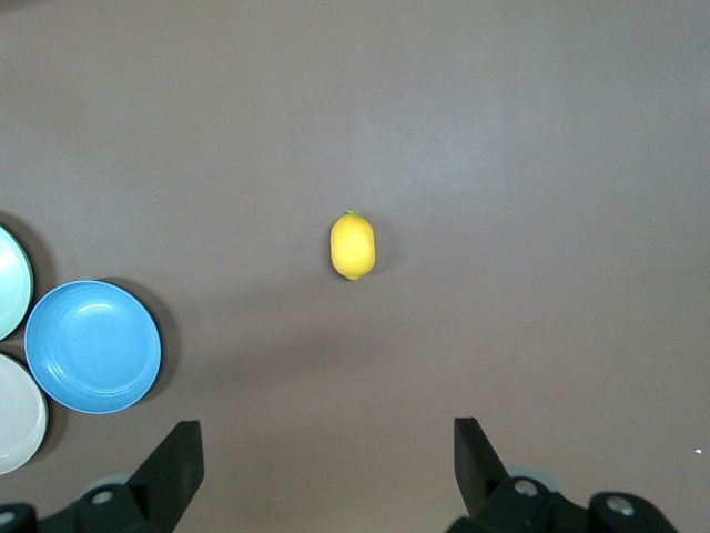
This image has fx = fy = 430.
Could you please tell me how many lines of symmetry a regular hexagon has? A regular hexagon has six lines of symmetry.
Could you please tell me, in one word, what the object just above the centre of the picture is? Lemon.
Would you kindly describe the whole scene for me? A yellow lemon sits by itself on a plain grey surface, with a blue plate and two paler, partly visible round dishes over to the left. Two black gripper parts reach in from the bottom edge, and the rest of the surface is mostly empty.
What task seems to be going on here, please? Possibly placing the fruit on a dish.
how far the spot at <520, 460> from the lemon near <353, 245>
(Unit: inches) 16.3
